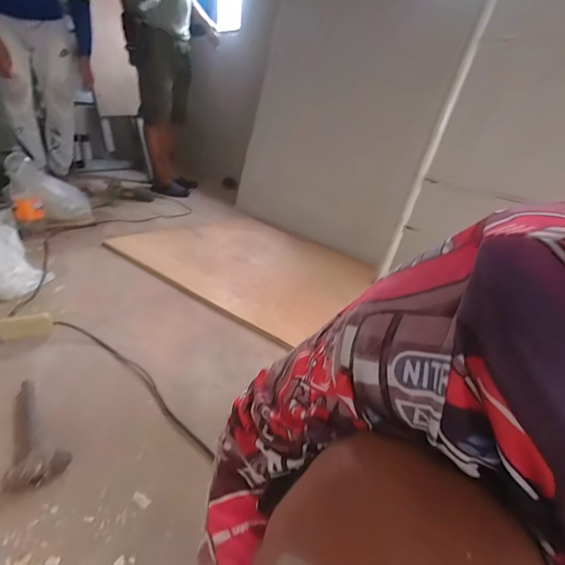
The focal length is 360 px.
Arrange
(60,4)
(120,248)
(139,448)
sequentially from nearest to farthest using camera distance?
1. (139,448)
2. (120,248)
3. (60,4)

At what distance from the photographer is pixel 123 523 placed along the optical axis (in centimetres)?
55.3

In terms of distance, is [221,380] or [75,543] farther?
[221,380]

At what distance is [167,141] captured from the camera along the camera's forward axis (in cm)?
227.6

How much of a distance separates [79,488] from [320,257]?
121.5 cm

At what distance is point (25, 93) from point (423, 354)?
2.261m

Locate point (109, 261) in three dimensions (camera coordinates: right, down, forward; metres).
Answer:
(-0.647, -0.078, 1.341)

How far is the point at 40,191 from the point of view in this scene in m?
1.532

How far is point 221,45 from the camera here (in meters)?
2.163

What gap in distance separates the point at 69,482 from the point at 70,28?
2160 mm

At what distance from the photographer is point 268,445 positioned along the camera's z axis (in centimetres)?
25.6

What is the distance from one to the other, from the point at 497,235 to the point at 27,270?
4.497 feet

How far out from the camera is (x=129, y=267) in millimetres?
1295

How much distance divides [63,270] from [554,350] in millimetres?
1396

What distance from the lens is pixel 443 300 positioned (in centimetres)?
15.2

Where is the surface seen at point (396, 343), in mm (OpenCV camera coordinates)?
(52, 28, 166)

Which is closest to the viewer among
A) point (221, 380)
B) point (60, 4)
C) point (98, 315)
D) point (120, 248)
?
point (221, 380)

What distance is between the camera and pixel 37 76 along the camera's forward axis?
176.6cm

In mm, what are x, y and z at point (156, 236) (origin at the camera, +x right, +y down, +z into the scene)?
(-557, -202, 1595)

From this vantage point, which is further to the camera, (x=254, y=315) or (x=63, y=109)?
(x=63, y=109)

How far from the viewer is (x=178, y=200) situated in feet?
7.012

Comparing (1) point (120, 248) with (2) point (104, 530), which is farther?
(1) point (120, 248)

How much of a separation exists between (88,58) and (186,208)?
930 mm
